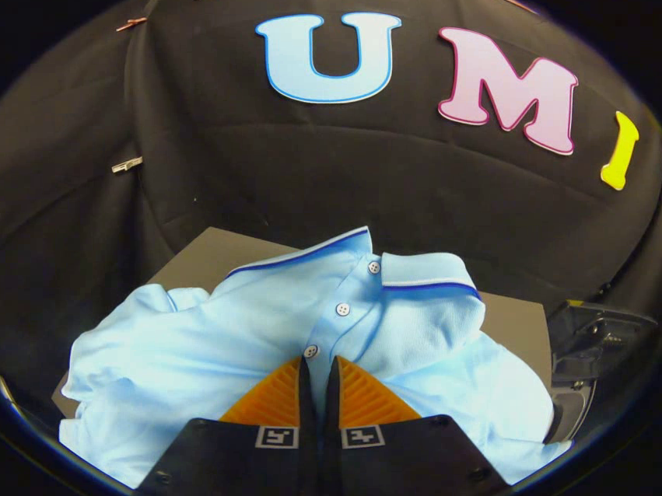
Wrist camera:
Estimate, in the real 3D scene, the distance from point (159, 276) to the metal clip at pixel (127, 166).
63.6 centimeters
How far away does point (235, 224) sit from the point where this was shot?
81.4 centimeters
Give an estimate of the distance between point (235, 224) and point (486, 198).
76.2 centimeters
